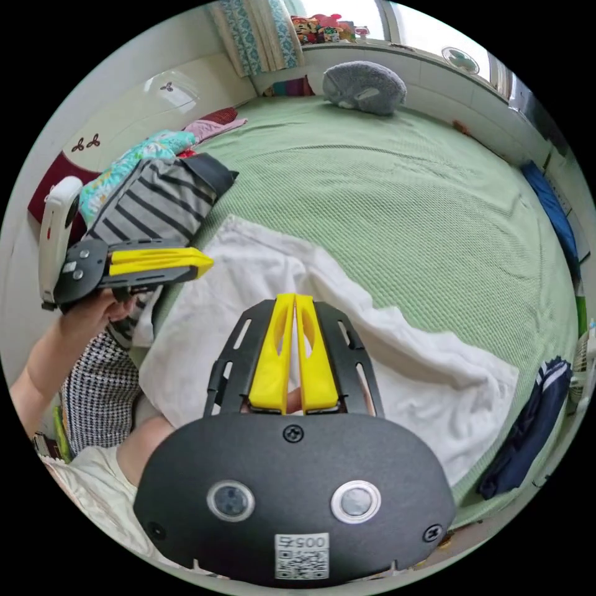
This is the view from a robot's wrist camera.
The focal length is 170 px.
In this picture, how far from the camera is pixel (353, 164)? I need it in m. 0.336 m or so.
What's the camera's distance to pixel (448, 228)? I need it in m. The camera is 0.242 m from pixel (448, 228).
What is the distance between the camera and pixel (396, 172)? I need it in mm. Pixel (396, 172) sits about 310 mm away.
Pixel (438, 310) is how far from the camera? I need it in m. I'd say 0.204 m.
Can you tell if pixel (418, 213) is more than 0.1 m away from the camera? Yes.
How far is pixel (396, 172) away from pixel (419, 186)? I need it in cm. About 6.8 cm.
